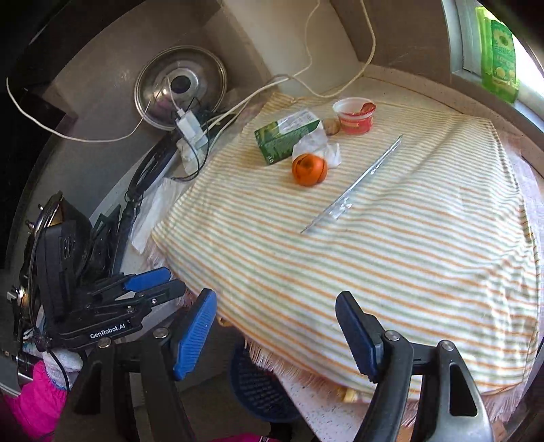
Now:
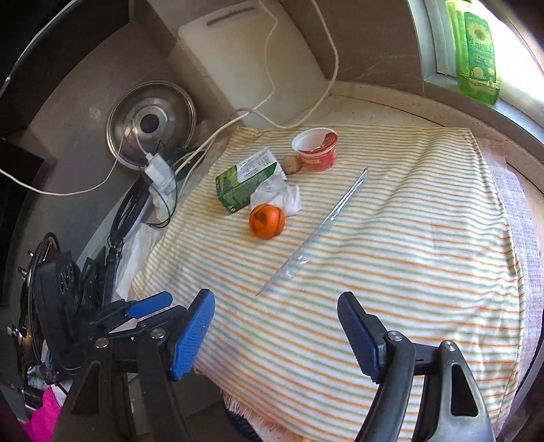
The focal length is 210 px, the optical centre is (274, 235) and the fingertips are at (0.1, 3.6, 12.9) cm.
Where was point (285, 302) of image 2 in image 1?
[329, 241]
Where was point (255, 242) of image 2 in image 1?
[296, 189]
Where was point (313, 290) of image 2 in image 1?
[359, 230]
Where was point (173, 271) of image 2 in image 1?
[202, 218]
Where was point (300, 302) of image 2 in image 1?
[346, 240]
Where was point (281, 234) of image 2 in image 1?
[323, 183]
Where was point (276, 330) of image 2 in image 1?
[321, 267]
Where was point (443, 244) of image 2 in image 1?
[470, 204]
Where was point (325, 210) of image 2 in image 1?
[364, 166]
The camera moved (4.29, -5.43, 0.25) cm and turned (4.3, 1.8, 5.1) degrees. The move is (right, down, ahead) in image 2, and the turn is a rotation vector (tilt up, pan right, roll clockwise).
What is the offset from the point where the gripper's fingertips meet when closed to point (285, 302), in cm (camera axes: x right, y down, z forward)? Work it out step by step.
Same point in image 1: (329, 241)
Lens distortion: small
Corrected for the turn = (329, 241) rotated by (-4.3, -1.8, -5.1) degrees = (323, 252)
Shift in y = 252 − 302 = -50 px
Pixels from centre = 252 − 235 = 17 px
Depth = (focal length × move down − pixels from centre × move ahead) / shift = (210 × (-5.43) − 17 × 0.25) / (-50) = (-1140.3 − 4.25) / (-50) = -1144.55 / (-50) = 22.9 cm
Right of the camera ≈ 1.2 cm
Down from the camera ≈ 7.6 cm
From the fingertips = (right, down, depth) − fingertips = (1.2, 7.6, 22.9) − (0.1, 3.6, 12.9) = (1.1, 4.0, 10.0) cm
Between the fingers? no
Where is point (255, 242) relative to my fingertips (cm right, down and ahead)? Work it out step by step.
Same point in image 1: (296, 189)
Lens distortion: small
Corrected for the turn = (296, 189) rotated by (-4.3, -1.8, -5.1) degrees = (286, 204)
Shift in y = 204 − 242 = -38 px
Pixels from centre = 204 − 235 = -31 px
Depth = (focal length × move down − pixels from centre × move ahead) / shift = (210 × (-5.43) − (-31) × 0.25) / (-38) = (-1140.3 − (-7.75)) / (-38) = -1132.55 / (-38) = 29.8 cm
Right of the camera = (x − centre x) × depth / focal length = (255 − 274) × 29.8 / 210 = -2.7 cm
Down from the camera = (y − centre y) × depth / focal length = (242 − 235) × 29.8 / 210 = 1.0 cm
From the fingertips = (right, down, depth) − fingertips = (-2.7, 1.0, 29.8) − (0.1, 3.6, 12.9) = (-2.8, -2.6, 16.9) cm
Between the fingers? no
